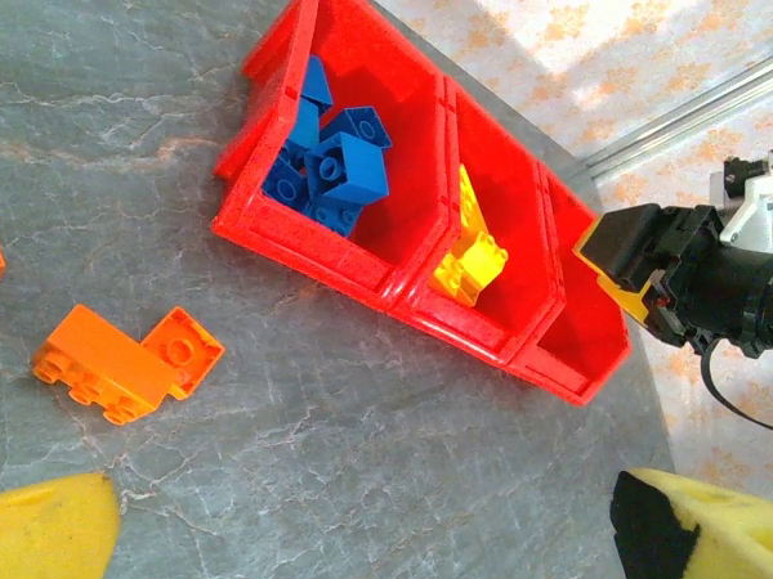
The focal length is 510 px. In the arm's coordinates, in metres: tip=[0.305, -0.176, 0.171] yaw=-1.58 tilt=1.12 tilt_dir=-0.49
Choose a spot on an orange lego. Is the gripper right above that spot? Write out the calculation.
Orange lego: at (129, 362)
Where the gripper would land: (89, 533)
Error right in the image ≈ -0.009 m (measured in the arm's xy plane; from this camera angle, the point appears right of the landing spot)
Error up in the image ≈ 0.061 m
Image right, in the arm's axes = (cos(yaw), sin(yaw)) = (cos(-1.58), sin(-1.58)) = (-0.009, -1.000)
Image up, in the arm's axes = (-sin(yaw), cos(yaw)) = (1.000, -0.009)
Move = error right * image right + error up * image up = -0.009 * (-0.009, -1.000) + 0.061 * (1.000, -0.009) = (0.061, 0.008) m
New position = tip + move = (0.305, -0.176) + (0.061, 0.008) = (0.366, -0.168) m
Distance to move = sqrt(0.061^2 + 0.008^2) = 0.062 m
Lined up (within 0.02 m)? 0.062 >= 0.02, so no
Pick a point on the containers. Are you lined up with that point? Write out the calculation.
Containers: at (387, 277)
Where the gripper would land: (89, 533)
Error right in the image ≈ 0.123 m
Error up in the image ≈ 0.145 m
Image right, in the arm's axes = (cos(yaw), sin(yaw)) = (cos(-1.58), sin(-1.58)) = (-0.009, -1.000)
Image up, in the arm's axes = (-sin(yaw), cos(yaw)) = (1.000, -0.009)
Move = error right * image right + error up * image up = 0.123 * (-0.009, -1.000) + 0.145 * (1.000, -0.009) = (0.144, -0.124) m
New position = tip + move = (0.305, -0.176) + (0.144, -0.124) = (0.449, -0.300) m
Distance to move = sqrt(0.144^2 + (-0.124)^2) = 0.190 m
Lined up (within 0.02 m)? 0.190 >= 0.02, so no
